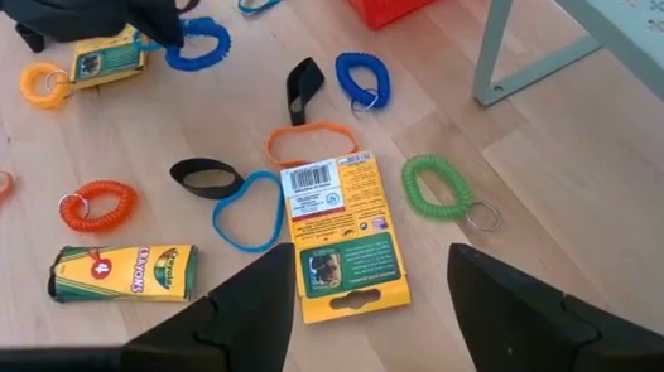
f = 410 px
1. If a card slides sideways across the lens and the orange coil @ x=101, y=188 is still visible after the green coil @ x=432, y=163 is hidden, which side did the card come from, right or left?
right
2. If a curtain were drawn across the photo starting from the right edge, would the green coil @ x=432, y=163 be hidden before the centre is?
yes
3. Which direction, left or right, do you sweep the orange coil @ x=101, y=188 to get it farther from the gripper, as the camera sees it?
left
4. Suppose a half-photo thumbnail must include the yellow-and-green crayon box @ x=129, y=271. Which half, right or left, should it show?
left
